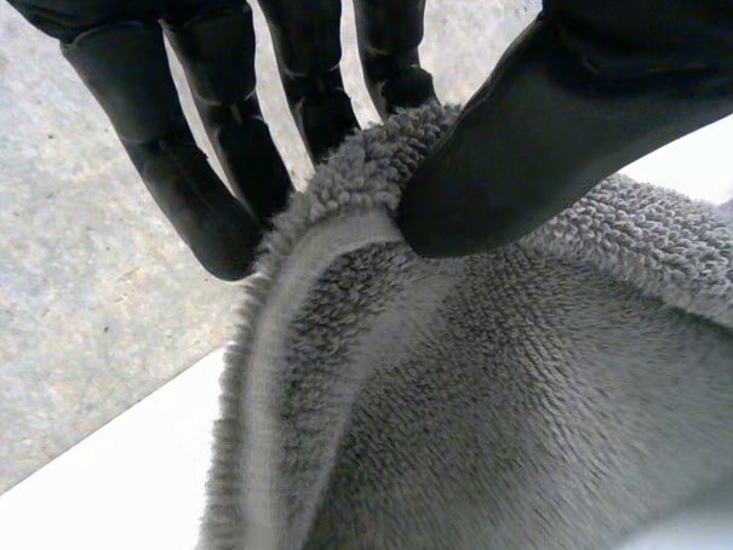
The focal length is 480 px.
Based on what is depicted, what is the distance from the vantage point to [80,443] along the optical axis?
562 mm

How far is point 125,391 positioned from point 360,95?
522mm

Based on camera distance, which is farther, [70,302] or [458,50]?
[458,50]

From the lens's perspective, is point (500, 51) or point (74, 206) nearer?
point (74, 206)

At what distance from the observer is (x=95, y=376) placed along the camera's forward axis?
0.57m

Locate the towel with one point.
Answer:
[490, 422]

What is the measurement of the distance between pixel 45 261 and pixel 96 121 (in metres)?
0.17

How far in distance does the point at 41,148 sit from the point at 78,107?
6.2 cm

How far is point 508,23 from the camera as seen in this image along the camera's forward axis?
0.84 m

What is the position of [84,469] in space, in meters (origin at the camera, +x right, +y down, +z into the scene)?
(-0.303, 0.209, 0.506)

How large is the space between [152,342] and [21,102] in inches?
11.99

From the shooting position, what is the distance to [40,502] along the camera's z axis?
48.3 centimetres

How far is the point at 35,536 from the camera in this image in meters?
0.43

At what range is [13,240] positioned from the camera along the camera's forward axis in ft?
1.72

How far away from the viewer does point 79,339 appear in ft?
1.84

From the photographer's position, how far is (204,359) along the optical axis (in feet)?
2.05

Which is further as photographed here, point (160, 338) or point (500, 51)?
point (500, 51)

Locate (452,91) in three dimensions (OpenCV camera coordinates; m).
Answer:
(0.143, -0.305, 0.790)
